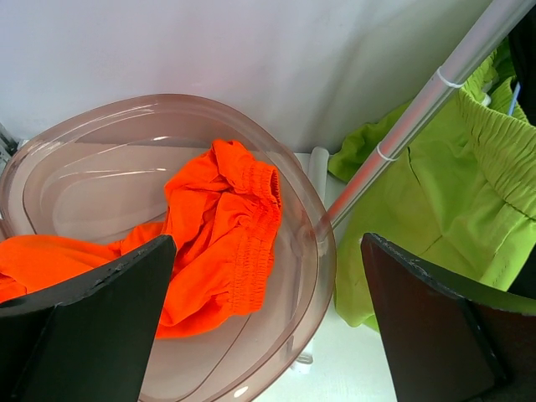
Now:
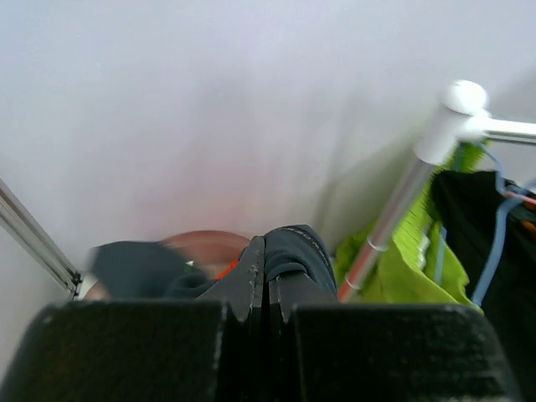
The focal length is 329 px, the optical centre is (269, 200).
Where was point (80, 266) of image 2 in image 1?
[19, 133]
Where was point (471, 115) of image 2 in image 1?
out of view
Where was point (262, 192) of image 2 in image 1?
[265, 38]
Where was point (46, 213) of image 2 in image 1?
out of view
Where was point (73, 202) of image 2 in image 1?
out of view
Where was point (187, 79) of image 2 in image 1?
out of view
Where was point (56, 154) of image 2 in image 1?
out of view
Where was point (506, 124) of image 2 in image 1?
out of view
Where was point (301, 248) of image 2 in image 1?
moved
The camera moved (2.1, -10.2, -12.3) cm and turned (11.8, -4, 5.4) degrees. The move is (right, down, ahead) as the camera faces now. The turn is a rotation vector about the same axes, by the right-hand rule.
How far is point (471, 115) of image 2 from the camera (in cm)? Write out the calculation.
Same point in image 1: out of view, so can't triangulate
Depth: about 22.9 cm
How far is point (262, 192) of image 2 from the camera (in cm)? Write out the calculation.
Same point in image 1: (265, 38)
Lens distortion: small
Without the rotation = (265, 38) rotated by (-11.8, 4, -5.4) degrees = (276, 115)
Shift in y = 115 - 192 = -77 px
Pixels from centre = 115 - 200 = -85 px
Depth = (focal length * move down - pixels from centre * move ahead) / shift = (329 * (-10.2) - (-85) * (-12.3)) / (-77) = (-3355.8 - 1045.5) / (-77) = -4401.3 / (-77) = 57.2 cm
